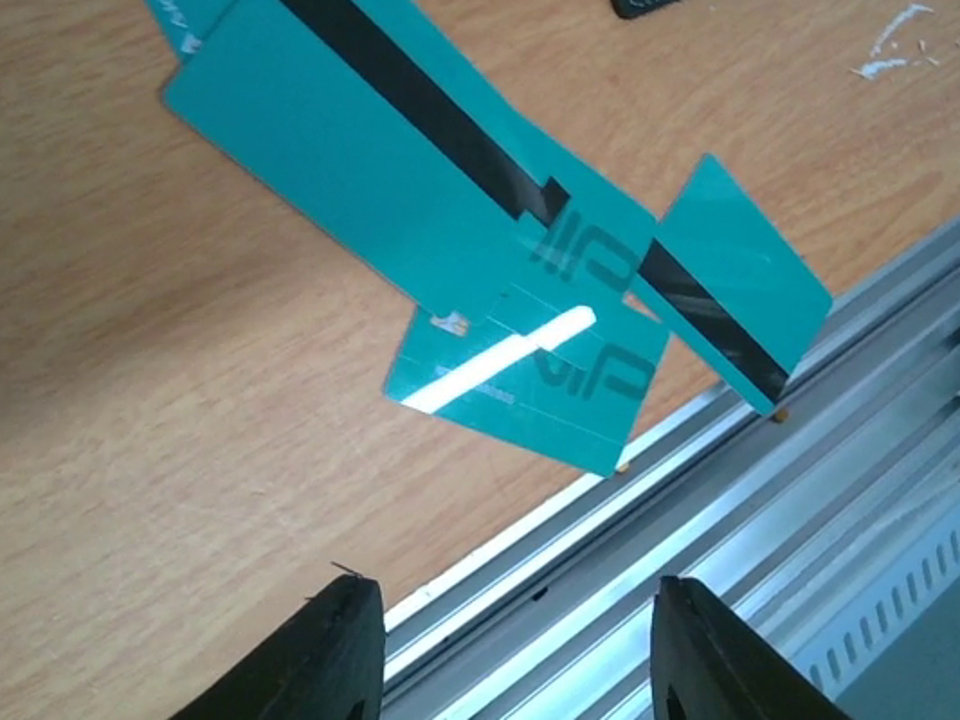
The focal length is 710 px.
### What's the forward offset of the small white scuff near 917,9 from the fingertips along the tool axis? Give it in mm. A rough figure will do.
225

### In the eye-in-hand camera, how far vertically is the small white scuff near 917,9 from the gripper's approach line? Give it in mm. A rough figure will do. Use signs: + is up.
78

### What direction, left or right, puts the gripper in line with the small white scuff near 917,9?
right

